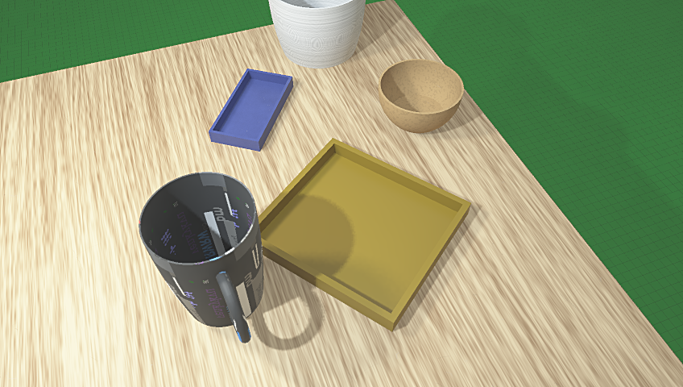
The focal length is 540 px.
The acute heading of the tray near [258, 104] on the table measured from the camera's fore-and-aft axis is 16 deg.
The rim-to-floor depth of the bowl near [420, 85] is 44 millimeters.
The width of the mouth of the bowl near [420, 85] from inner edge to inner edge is 96 millimeters.
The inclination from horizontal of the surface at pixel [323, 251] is 0 deg.
